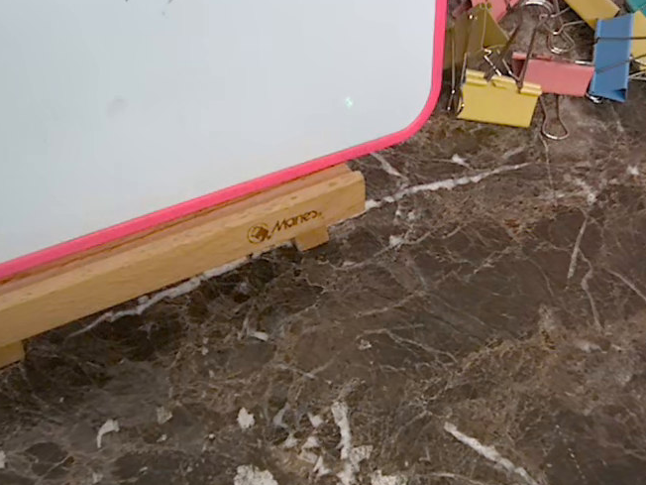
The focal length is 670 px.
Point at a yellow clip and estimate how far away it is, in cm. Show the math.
Location: (500, 100)
Endpoints: (462, 93), (535, 105)
Size in pixels = √((535 - 462)² + (105 - 93)²) = 74 px
Real size ≈ 4.8 cm
Distance = focal length × real size / size in pixels = 670 × 4.8 / 74 = 43.5 cm
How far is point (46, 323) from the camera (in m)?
0.27
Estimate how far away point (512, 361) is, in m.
0.37
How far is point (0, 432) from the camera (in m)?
0.29
